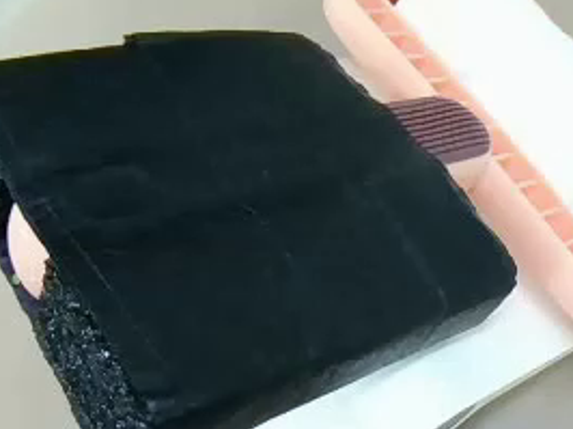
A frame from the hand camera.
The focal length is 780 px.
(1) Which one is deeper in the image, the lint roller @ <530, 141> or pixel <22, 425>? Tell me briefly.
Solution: Pixel <22, 425>, I'd say.
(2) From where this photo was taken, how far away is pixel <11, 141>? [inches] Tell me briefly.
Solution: Estimated at 5 inches.
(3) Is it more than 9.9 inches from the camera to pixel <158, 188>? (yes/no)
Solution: no
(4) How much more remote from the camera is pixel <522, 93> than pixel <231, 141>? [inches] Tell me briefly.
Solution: The gap is 2 inches.
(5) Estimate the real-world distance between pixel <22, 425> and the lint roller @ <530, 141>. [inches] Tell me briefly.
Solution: 8 inches
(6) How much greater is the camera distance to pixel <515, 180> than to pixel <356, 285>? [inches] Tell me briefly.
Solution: by 2 inches
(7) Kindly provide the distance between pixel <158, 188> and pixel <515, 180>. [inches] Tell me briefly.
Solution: 4 inches
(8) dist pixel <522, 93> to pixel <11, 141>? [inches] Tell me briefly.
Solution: Roughly 5 inches in a straight line.
